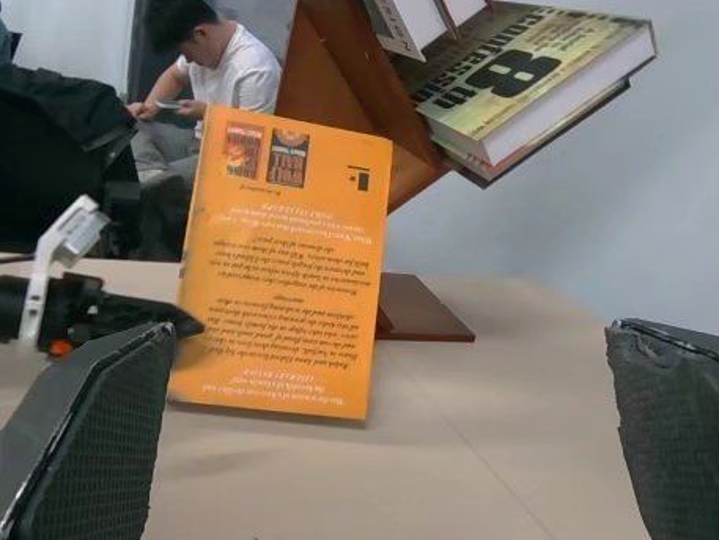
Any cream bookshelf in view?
nope
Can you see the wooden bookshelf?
yep
